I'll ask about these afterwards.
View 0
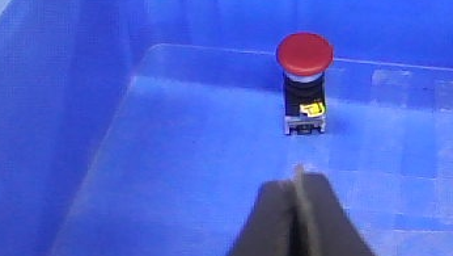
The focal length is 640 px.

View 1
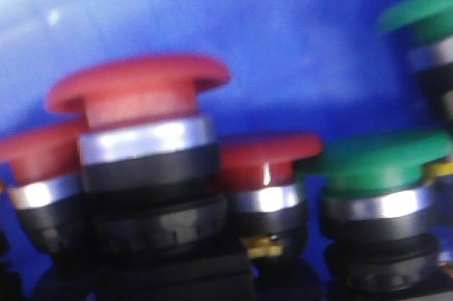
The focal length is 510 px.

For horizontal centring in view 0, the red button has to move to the left.
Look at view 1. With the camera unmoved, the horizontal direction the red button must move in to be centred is right.
